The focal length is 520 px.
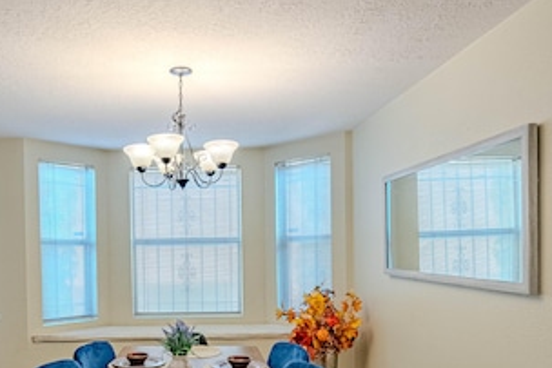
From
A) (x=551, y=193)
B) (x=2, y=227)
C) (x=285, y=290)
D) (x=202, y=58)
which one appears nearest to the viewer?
(x=551, y=193)

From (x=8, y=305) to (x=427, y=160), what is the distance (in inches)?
137

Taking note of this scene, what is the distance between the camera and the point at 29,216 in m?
4.32

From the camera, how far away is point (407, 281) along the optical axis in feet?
11.7

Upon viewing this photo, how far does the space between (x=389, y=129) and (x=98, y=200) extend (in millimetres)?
2757

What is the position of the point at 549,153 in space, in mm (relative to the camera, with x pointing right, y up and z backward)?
(1052, 98, -2309)

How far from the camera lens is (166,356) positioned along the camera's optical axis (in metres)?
3.27

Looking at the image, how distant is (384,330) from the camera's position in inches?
154

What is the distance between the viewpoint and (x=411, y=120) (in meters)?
3.58

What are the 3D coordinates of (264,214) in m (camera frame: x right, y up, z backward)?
(-0.14, -0.32, -5.18)

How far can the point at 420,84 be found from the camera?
11.4ft

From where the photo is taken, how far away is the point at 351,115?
4.22 metres

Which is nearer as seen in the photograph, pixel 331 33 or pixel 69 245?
pixel 331 33

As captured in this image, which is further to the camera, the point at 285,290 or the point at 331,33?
the point at 285,290

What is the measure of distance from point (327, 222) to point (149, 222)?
5.67ft

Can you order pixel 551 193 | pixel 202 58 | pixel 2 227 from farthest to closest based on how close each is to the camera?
pixel 2 227 > pixel 202 58 > pixel 551 193

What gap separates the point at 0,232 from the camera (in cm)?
421

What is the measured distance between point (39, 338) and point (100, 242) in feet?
3.73

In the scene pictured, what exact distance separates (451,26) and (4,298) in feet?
12.6

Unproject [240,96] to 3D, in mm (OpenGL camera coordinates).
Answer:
(-252, 545, -3505)

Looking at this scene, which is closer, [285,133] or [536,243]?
[536,243]

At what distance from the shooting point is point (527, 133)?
2.38m

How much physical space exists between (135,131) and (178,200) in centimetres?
107
